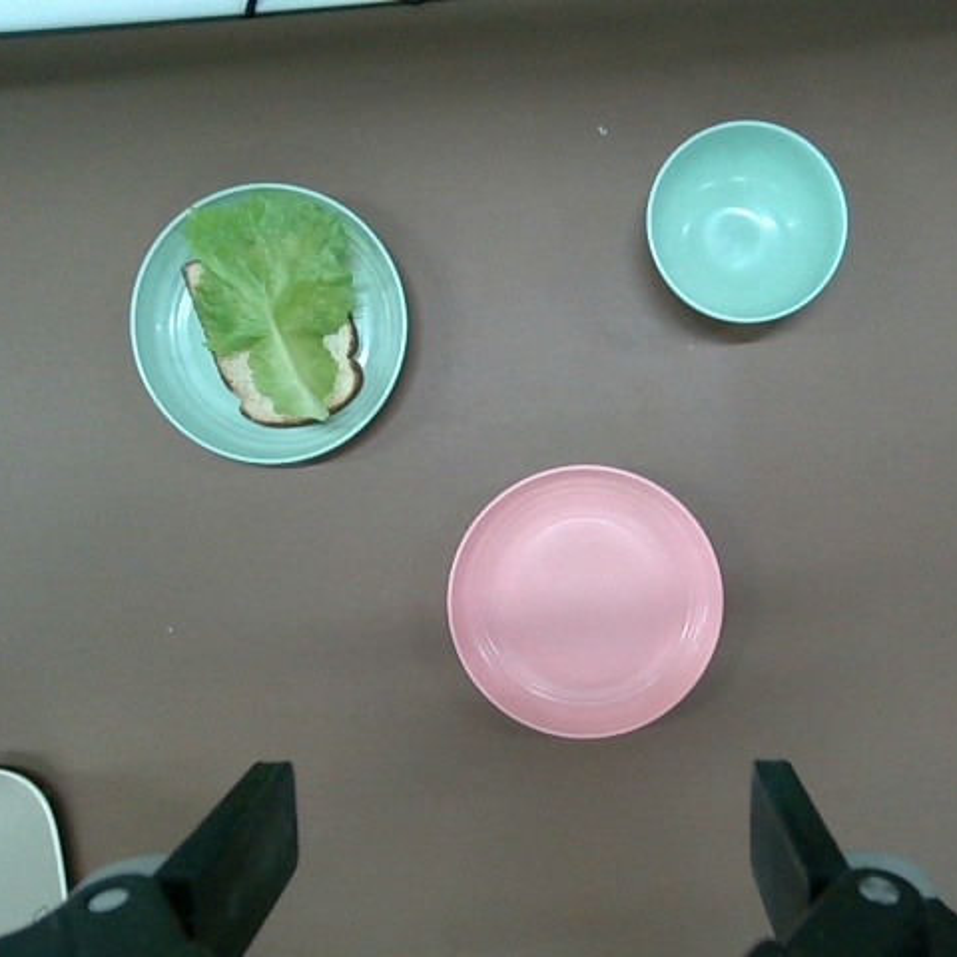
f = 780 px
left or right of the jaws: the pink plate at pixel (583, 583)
Right.
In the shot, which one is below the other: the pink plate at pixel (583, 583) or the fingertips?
The fingertips.
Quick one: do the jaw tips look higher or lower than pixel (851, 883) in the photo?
Higher.
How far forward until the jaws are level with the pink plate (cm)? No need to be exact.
~41 cm.
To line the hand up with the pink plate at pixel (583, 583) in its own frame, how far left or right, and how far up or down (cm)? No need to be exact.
2 cm to the right, 5 cm down.
